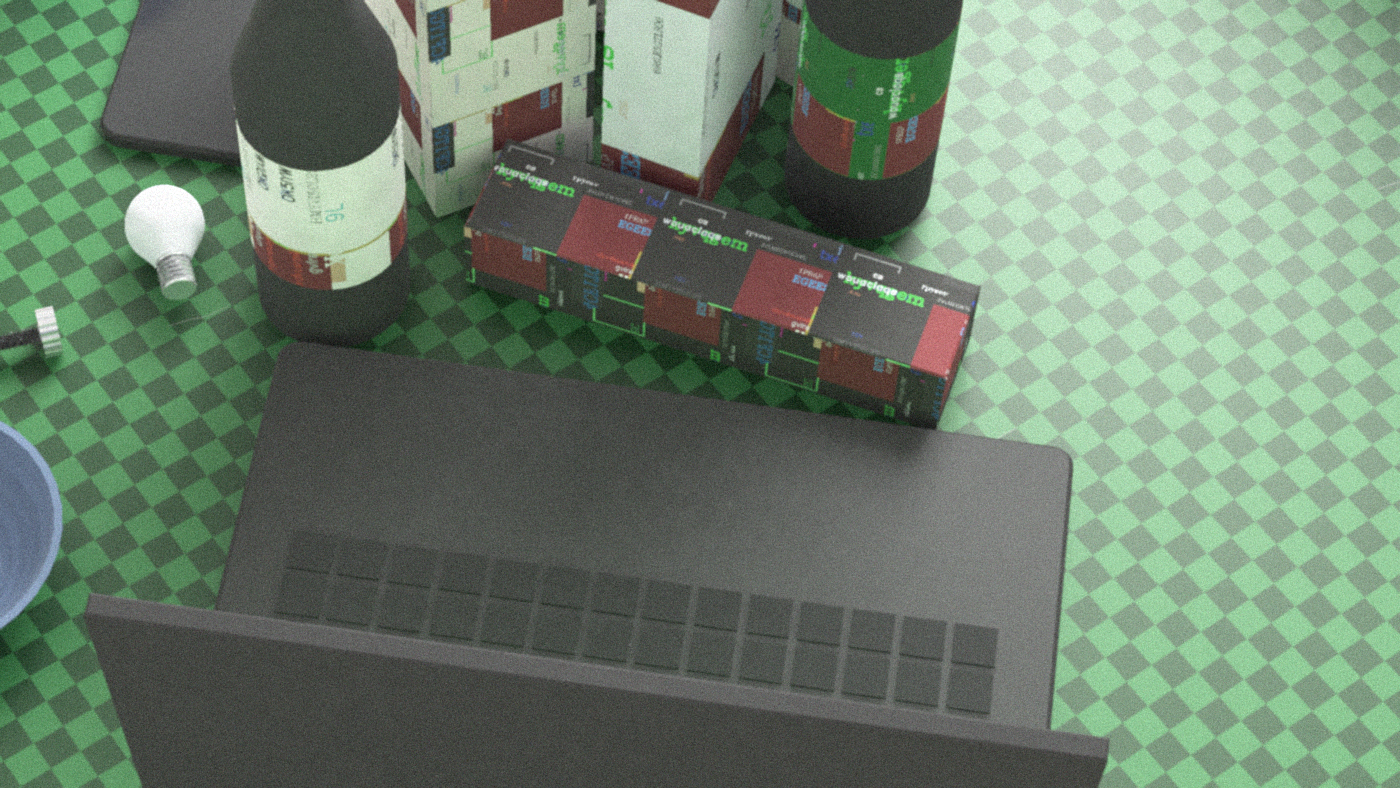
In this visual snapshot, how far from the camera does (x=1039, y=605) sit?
1.194 m

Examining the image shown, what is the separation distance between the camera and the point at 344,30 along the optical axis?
1.122 meters

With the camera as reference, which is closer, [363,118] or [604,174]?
[363,118]

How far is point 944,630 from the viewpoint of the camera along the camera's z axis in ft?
3.890

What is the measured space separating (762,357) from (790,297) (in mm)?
29

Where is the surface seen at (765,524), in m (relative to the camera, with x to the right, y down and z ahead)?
(0.025, 0.049, 1.208)

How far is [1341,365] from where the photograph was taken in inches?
50.10

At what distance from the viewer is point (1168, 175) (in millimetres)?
1319

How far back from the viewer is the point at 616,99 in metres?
1.239

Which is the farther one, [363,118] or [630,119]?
[630,119]

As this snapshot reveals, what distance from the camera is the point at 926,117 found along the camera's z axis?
1241mm

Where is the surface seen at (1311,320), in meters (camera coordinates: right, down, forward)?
(0.243, -0.029, 1.283)

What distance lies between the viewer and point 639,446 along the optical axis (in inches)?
48.19

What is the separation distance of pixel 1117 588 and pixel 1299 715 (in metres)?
0.082

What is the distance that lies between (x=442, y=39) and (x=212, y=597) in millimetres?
224

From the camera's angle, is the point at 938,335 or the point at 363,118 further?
the point at 938,335

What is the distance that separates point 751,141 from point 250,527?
271mm
